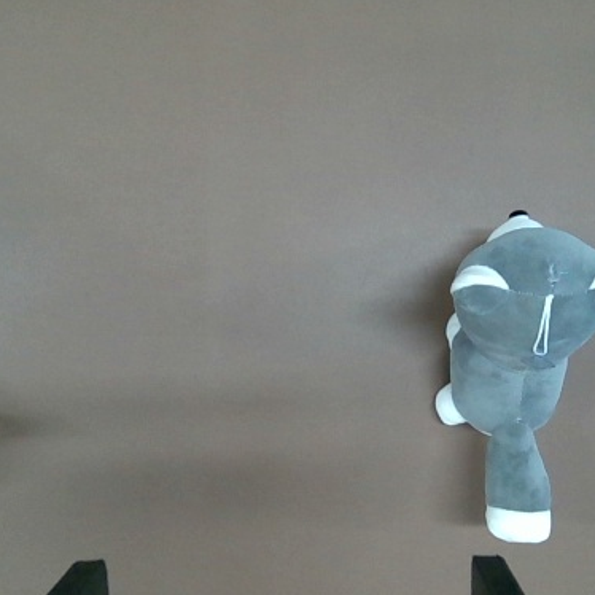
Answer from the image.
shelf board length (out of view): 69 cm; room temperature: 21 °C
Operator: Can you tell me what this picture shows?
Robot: A grey and white plush animal lies face down on a plain brownish surface, with two dark gripper tips showing at the bottom edge.
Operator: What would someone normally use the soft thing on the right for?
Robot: Cuddling or playing
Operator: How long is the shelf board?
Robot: The shelf board is 69 cm long.
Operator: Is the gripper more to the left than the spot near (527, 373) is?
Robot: yes
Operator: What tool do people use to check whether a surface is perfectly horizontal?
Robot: A spirit level
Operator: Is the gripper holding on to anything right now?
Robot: No, nothing
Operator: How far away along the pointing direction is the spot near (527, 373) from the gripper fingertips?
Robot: about 13.4 inches
